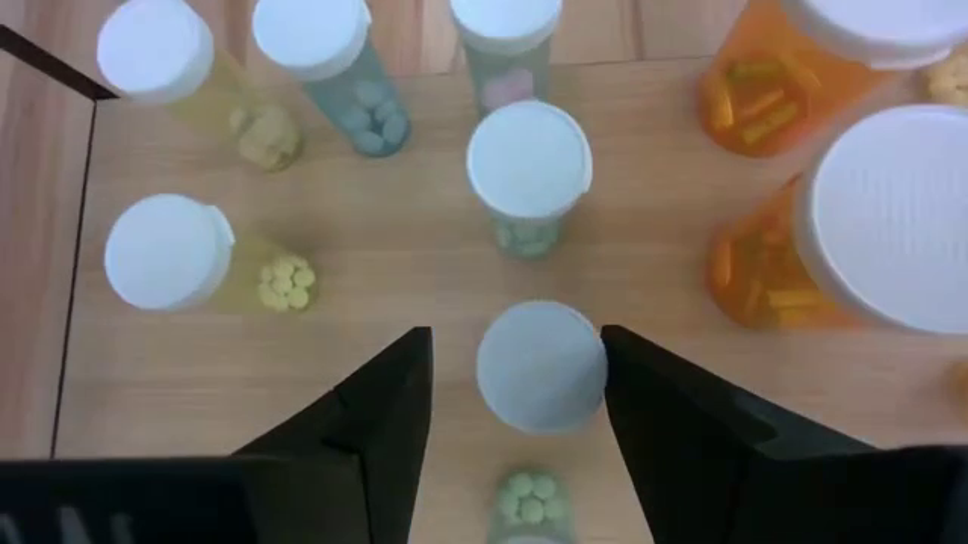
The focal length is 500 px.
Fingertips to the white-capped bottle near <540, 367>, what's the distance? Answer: 1.3 centimeters
